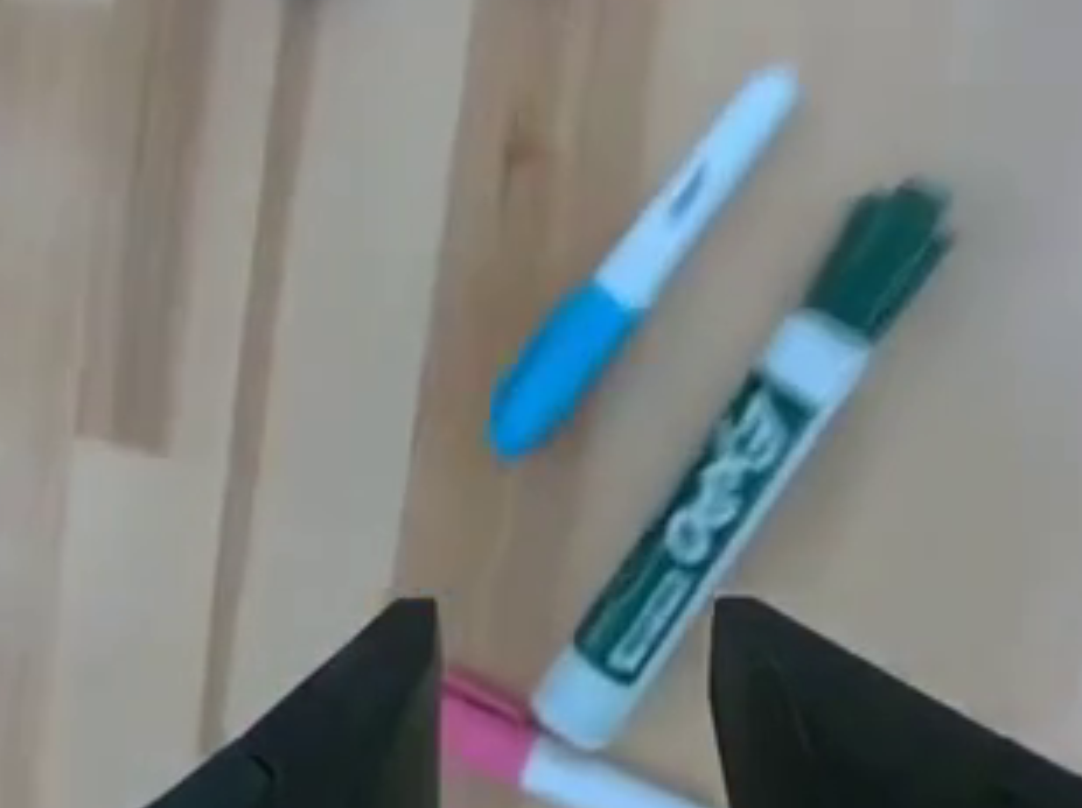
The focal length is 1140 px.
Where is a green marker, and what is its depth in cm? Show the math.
Location: (894, 239)
Edge pixels: (561, 736), (926, 189)
Size in pixels = √((926 - 561)² + (736 - 189)²) = 658 px
True size ≈ 12.2 cm
Depth = focal length × true size / size in pixels = 1140 × 12.2 / 658 = 21.1 cm
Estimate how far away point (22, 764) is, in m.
0.289
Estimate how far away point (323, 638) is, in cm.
25.6
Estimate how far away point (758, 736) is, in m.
0.092
